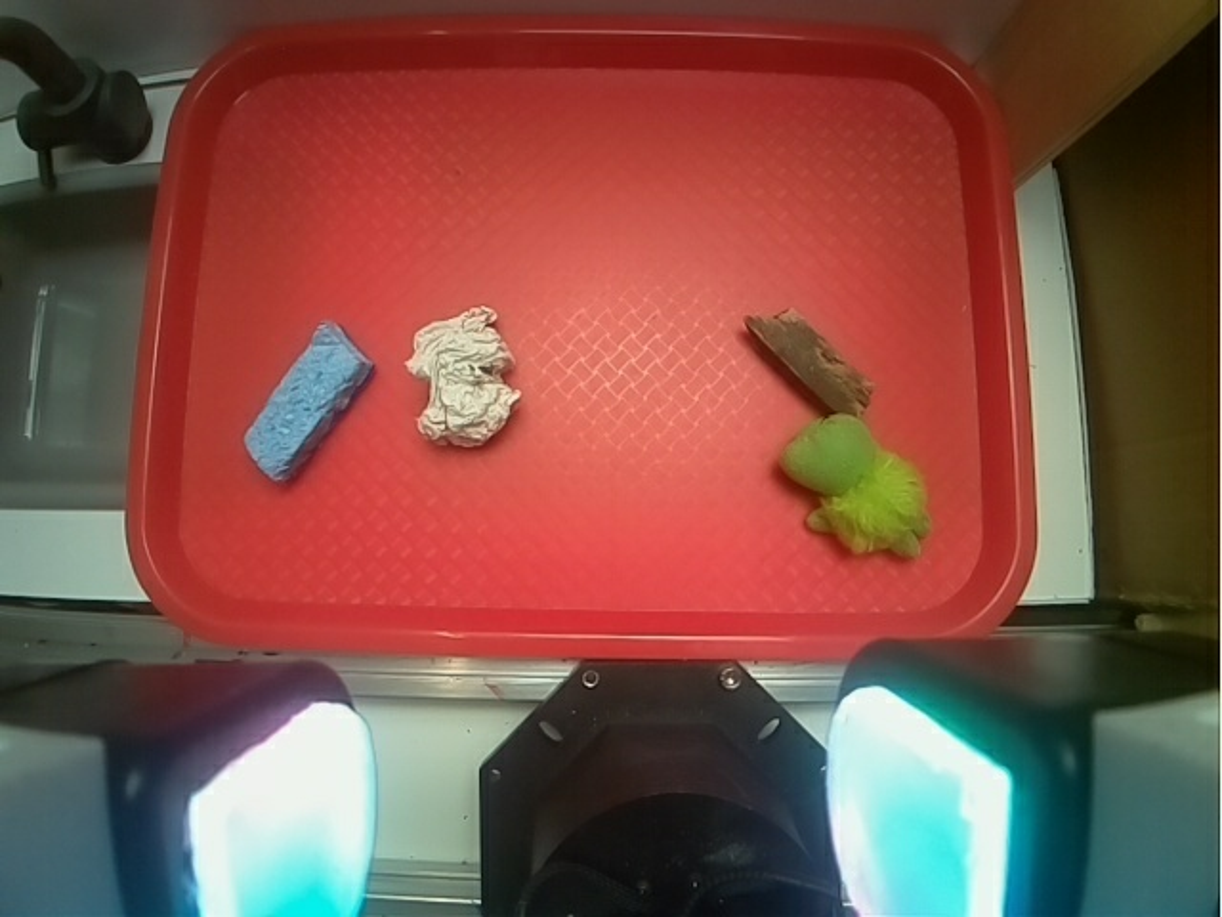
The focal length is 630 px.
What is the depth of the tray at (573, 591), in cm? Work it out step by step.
Real span ≈ 42.4 cm
Edge pixels: (143, 331), (1023, 347)
Apparent span = √((1023 - 143)² + (347 - 331)²) = 880 px
Distance from the camera = focal length × real span / apparent span = 630 × 42.4 / 880 = 30.4 cm
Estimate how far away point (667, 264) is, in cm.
30.5
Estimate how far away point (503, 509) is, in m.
0.296
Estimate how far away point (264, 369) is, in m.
0.306
